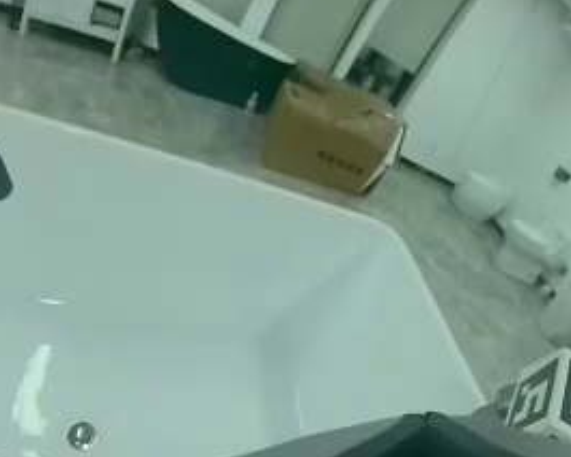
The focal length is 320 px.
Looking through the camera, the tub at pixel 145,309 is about 93 centimeters away.
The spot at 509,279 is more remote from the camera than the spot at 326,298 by 139 centimeters.
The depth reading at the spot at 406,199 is 282 centimeters.
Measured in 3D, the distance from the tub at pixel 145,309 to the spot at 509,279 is 275 centimeters.
